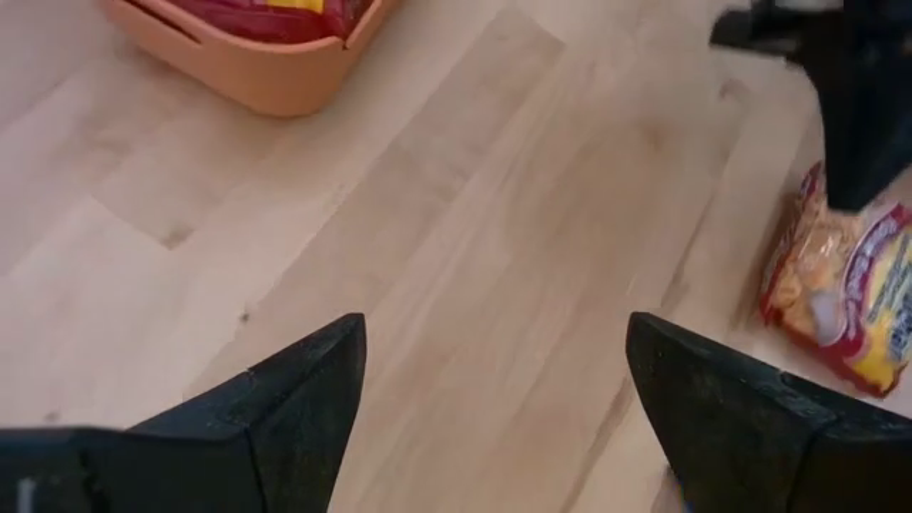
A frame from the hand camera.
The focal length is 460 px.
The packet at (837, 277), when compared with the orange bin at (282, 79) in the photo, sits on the right.
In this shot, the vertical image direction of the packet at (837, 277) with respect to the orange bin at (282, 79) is down.
